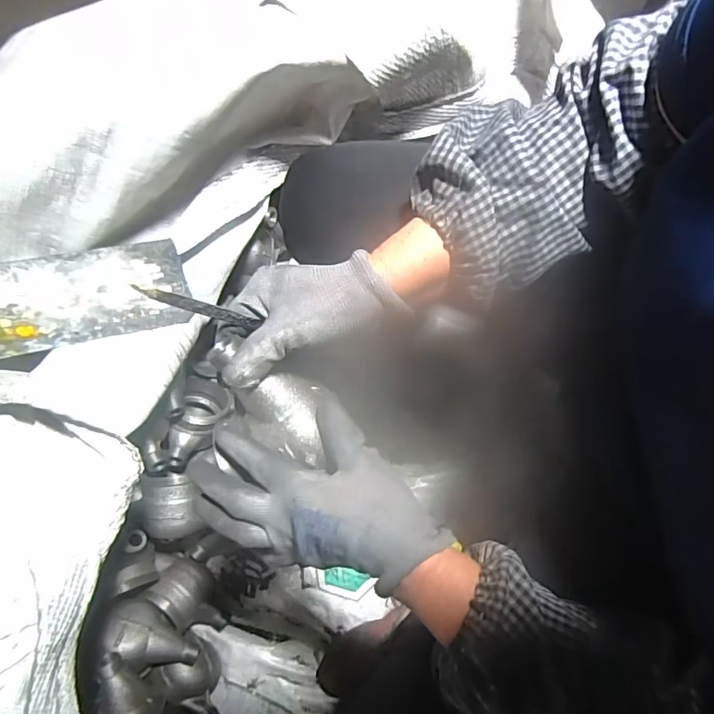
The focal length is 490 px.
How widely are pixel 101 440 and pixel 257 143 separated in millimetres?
366

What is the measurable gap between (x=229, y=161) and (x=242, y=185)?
0.029m

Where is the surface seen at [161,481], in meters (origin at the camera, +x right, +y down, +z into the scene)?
(-0.232, 0.151, 0.603)

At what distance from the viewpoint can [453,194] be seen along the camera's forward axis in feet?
1.005

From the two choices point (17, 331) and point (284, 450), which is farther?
point (17, 331)

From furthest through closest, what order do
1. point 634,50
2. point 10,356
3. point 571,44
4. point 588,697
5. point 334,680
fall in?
point 334,680
point 571,44
point 10,356
point 634,50
point 588,697

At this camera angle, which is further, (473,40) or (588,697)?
(473,40)

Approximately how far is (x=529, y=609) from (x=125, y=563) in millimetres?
510

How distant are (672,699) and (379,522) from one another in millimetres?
169

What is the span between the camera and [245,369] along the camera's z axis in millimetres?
316

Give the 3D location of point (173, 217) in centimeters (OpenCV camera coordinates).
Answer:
(-21.4, -16.3, 60.5)

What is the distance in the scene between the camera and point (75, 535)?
1.280ft

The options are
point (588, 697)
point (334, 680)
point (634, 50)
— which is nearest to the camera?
point (588, 697)

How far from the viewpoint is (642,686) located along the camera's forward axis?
0.762 ft

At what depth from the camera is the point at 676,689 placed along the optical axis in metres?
0.223

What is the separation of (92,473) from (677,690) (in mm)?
430

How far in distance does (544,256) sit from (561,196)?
37mm

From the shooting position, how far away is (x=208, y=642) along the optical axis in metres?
0.667

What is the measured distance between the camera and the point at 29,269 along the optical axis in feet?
1.790

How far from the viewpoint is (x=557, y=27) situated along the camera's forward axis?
54.0cm

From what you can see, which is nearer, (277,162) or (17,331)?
(17,331)

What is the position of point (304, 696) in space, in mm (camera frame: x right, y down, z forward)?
(-68, 448, 638)

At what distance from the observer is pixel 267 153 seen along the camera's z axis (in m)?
0.605
